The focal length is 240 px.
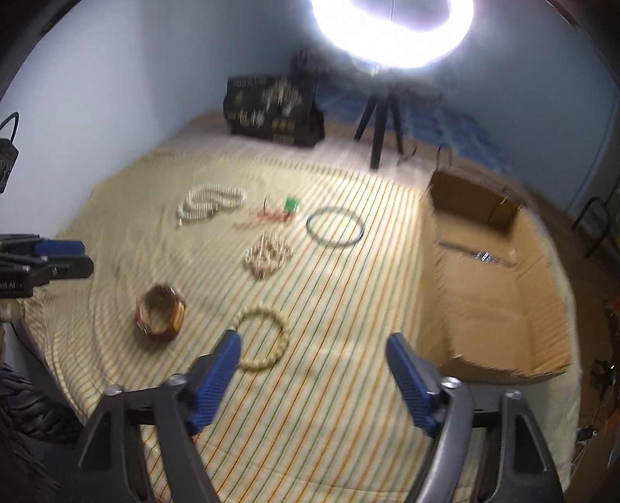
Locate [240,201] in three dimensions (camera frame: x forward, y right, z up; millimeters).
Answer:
(314, -99, 94)

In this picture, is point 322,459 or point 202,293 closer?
point 322,459

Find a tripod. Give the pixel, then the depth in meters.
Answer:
(382,116), 0.342 meters

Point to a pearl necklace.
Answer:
[211, 201]

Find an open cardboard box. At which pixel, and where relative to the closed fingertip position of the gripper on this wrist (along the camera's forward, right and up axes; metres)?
(492, 290), offset (0.098, 0.218, 0.010)

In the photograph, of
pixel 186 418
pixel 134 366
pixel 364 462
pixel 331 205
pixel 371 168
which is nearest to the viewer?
pixel 186 418

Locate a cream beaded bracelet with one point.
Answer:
[260,366]

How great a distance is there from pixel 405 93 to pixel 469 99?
0.66 metres

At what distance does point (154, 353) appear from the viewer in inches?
7.32

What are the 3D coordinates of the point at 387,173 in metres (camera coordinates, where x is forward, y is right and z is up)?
(0.380, 0.133, 0.169)

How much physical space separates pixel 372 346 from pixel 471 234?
0.733 ft

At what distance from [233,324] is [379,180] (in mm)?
296

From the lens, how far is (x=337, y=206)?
312 mm

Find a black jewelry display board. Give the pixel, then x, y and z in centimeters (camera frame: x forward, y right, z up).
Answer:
(271, 108), at (39.3, -8.0, 32.0)

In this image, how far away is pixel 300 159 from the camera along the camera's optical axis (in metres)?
0.39

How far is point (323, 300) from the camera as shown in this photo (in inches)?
8.91

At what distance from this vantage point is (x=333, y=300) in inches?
8.88

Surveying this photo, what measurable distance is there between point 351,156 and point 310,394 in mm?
398

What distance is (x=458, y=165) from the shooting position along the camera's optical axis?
432 mm

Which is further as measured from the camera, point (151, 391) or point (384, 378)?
point (384, 378)

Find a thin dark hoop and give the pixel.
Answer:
(335, 245)

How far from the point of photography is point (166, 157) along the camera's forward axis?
1.351 feet

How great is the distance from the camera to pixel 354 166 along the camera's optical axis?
386mm
